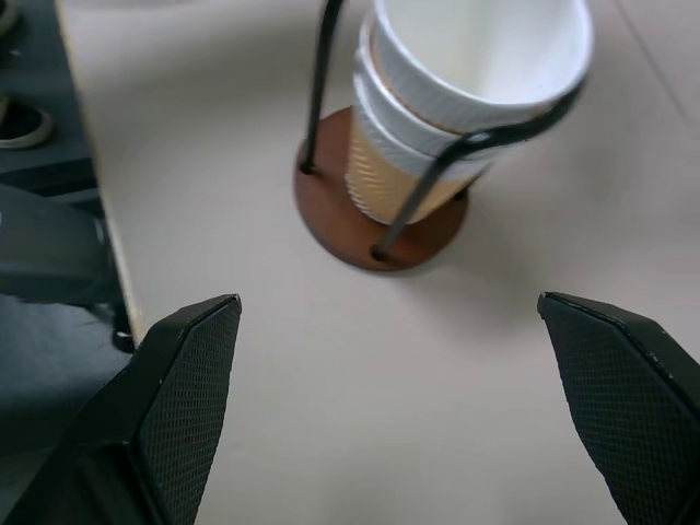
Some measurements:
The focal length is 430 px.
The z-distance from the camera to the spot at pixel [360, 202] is 0.244 metres.
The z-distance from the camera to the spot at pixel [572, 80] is 0.137 metres.
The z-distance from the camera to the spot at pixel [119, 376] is 0.065 metres.
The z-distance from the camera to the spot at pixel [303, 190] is 0.253 metres.
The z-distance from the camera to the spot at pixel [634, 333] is 0.073 metres.
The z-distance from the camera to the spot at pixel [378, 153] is 0.184 metres.
